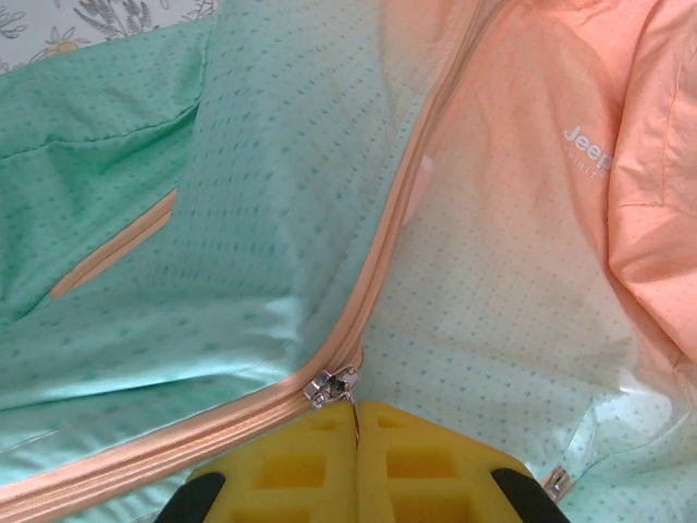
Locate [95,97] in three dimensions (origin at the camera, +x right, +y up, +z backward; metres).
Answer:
(-0.128, 0.082, -0.210)

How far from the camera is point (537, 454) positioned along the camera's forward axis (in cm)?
19.1

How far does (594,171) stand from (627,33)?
98 millimetres

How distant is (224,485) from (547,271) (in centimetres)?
21.4

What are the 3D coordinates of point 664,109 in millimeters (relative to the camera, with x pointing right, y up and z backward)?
(197, 95, -264)

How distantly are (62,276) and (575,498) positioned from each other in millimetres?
258

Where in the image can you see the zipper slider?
(332, 384)

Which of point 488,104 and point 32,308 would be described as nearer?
point 32,308

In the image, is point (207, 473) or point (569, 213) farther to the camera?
point (569, 213)

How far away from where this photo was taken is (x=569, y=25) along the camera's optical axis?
27.8 centimetres

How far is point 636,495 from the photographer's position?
0.203 metres

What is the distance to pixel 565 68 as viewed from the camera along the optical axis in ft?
0.866

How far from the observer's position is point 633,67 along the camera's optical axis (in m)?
0.265

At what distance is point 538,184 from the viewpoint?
247 millimetres

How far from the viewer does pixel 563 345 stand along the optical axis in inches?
8.61

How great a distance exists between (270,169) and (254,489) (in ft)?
0.360

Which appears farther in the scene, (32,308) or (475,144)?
(475,144)

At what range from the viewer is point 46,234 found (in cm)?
19.1
